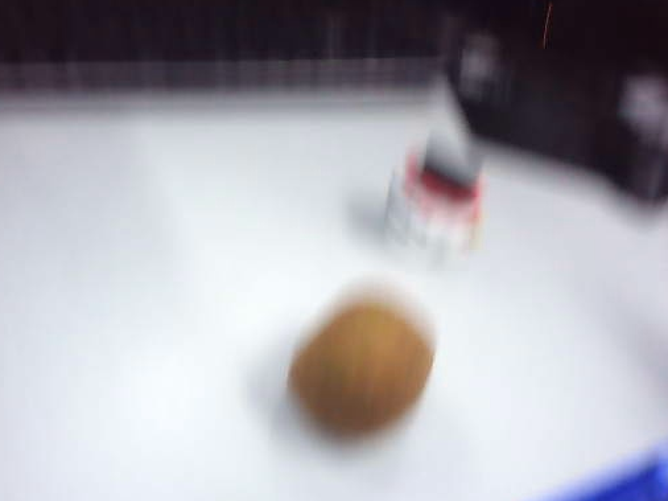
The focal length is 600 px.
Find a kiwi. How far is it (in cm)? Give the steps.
Pixel: (359, 374)
Edge pixels: (314, 419), (410, 323)
Size in the image = √((410 − 314)² + (419 − 323)²) = 136 px
Physical size ≈ 5.4 cm
Depth = focal length × physical size ÷ size in the image = 600 × 5.4 ÷ 136 = 23.8 cm
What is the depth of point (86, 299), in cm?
25.8
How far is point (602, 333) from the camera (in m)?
0.364
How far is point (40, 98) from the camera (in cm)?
34.4
